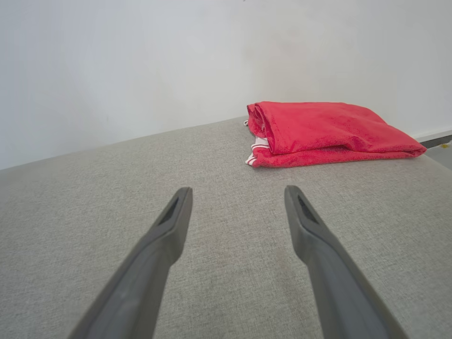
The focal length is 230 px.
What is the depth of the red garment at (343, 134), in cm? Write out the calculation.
Real span: about 20.2 cm
Endpoints: (254, 134), (406, 134)
Span in the image = 406 - 254 = 152 px
Depth = focal length * real span / span in the image = 230 * 20.2 / 152 = 30.6 cm
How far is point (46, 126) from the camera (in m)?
0.542
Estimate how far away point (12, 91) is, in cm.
48.6
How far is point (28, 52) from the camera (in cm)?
45.9
